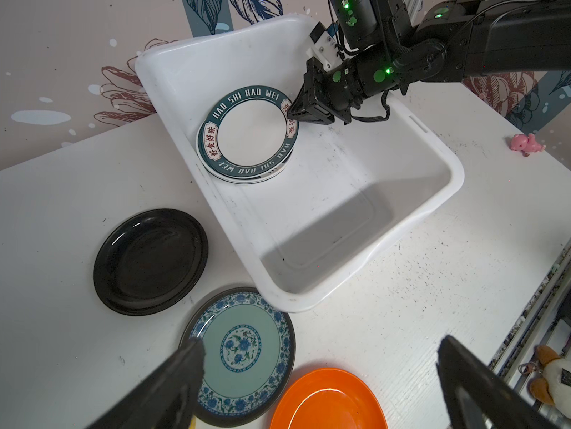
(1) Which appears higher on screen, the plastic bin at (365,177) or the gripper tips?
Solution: The plastic bin at (365,177) is higher in the picture.
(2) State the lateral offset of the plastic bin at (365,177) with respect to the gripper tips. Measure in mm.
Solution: Maybe 97 millimetres right.
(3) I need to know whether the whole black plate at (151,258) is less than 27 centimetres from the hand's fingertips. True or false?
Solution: false
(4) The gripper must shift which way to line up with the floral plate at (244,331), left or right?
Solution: I'd say left.
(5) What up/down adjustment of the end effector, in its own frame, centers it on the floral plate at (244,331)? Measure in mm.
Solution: The gripper should go 210 millimetres down.
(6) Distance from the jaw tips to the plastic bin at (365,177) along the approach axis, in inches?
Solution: The plastic bin at (365,177): 15.6 inches.
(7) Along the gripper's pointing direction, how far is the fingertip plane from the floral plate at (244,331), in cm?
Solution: Roughly 17.3 centimetres.
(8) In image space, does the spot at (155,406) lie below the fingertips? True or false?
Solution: True.
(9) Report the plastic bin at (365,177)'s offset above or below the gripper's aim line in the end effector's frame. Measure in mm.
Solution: Shift 76 millimetres down.
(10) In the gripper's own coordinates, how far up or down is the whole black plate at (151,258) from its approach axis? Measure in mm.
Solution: Move the gripper 137 millimetres down.
